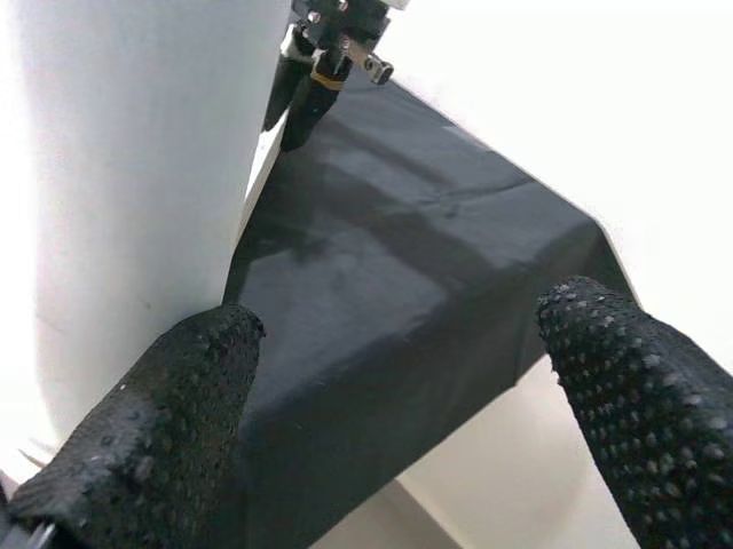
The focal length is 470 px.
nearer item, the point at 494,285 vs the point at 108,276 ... the point at 108,276
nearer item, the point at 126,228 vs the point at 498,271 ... the point at 126,228
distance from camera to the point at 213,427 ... 7.3 cm
